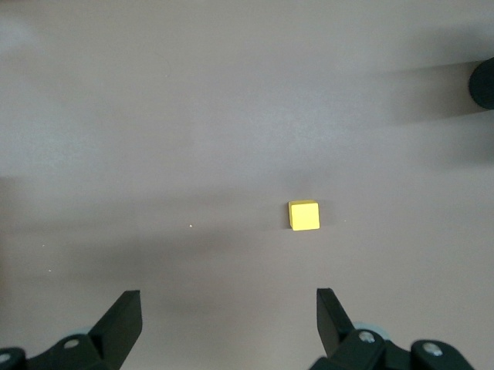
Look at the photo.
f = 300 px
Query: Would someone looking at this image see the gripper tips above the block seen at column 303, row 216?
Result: no
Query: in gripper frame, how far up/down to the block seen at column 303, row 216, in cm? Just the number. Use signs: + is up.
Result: -4.0
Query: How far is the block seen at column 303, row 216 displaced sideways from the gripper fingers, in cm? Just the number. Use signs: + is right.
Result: +11.5
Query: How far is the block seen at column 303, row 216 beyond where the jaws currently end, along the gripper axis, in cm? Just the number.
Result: 38.4
